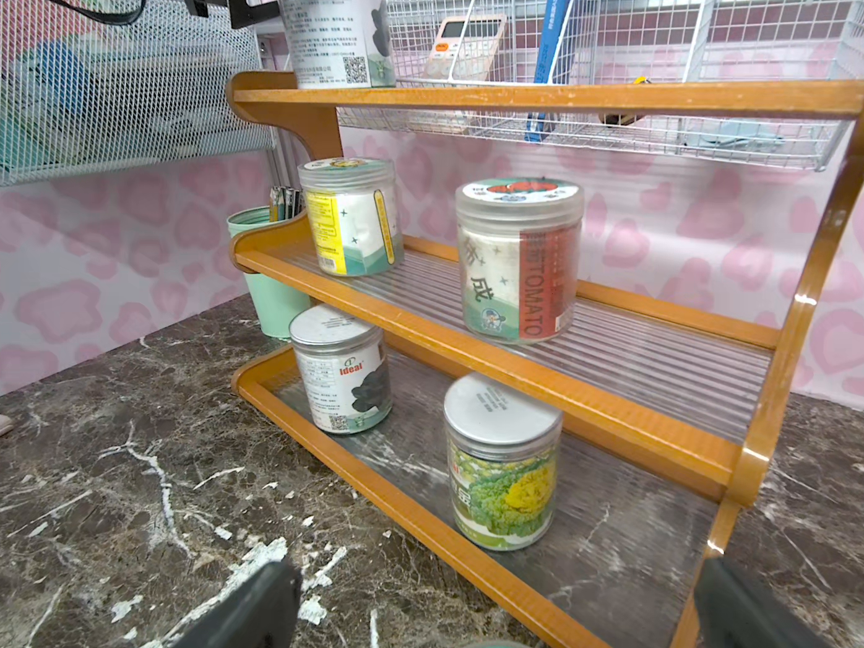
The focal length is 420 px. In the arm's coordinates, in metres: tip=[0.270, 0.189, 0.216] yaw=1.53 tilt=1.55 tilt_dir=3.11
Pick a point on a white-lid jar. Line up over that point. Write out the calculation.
White-lid jar: at (518, 216)
Where the gripper would land: below the picture
Offset right in the picture ≈ 0.013 m
Offset up in the picture ≈ 0.187 m
Picture right, in the arm's axes = (cos(yaw), sin(yaw)) = (cos(1.53), sin(1.53)) = (0.041, 0.999)
Picture up, in the arm's axes = (-sin(yaw), cos(yaw)) = (-0.999, 0.041)
Move = offset right · picture right + offset up · picture up = 0.013 · (0.041, 0.999) + 0.187 · (-0.999, 0.041) = (-0.186, 0.021) m
New position = tip + move = (0.270, 0.189) + (-0.186, 0.021) = (0.084, 0.210) m
Distance to move = √((-0.186)² + 0.021²) = 0.187 m
Already lined up (within 0.02 m)? 0.187 ≥ 0.02, so no
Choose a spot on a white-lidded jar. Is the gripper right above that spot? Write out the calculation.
White-lidded jar: at (336, 342)
Where the gripper would land: below the picture
Offset right in the picture ≈ -0.144 m
Offset up in the picture ≈ 0.268 m
Picture right, in the arm's axes = (cos(yaw), sin(yaw)) = (cos(1.53), sin(1.53)) = (0.041, 0.999)
Picture up, in the arm's axes = (-sin(yaw), cos(yaw)) = (-0.999, 0.041)
Move = offset right · picture right + offset up · picture up = -0.144 · (0.041, 0.999) + 0.268 · (-0.999, 0.041) = (-0.274, -0.133) m
New position = tip + move = (0.270, 0.189) + (-0.274, -0.133) = (-0.004, 0.056) m
Distance to move = √((-0.274)² + (-0.133)²) = 0.305 m
Lined up (within 0.02 m)? 0.305 ≥ 0.02, so no
